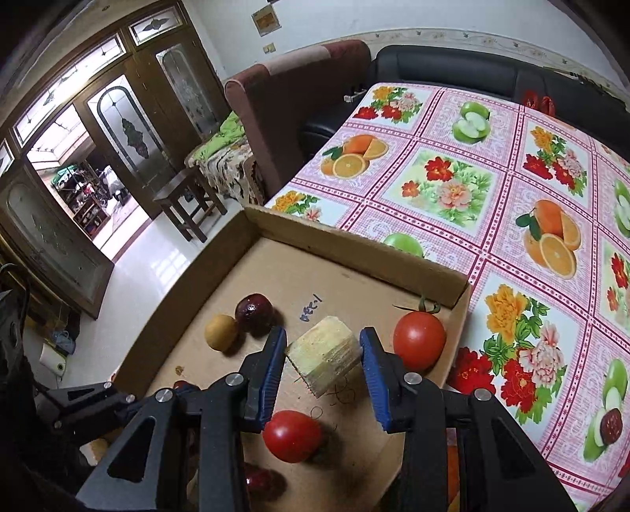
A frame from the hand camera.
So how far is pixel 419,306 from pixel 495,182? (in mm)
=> Close to 166 mm.
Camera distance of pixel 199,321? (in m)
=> Roughly 0.200 m.
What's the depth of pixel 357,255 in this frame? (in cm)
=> 17.3 cm.
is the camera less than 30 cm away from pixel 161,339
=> Yes.
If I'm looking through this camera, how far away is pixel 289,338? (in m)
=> It's 0.169 m away.
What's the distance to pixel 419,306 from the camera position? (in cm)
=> 15.8 cm or so.
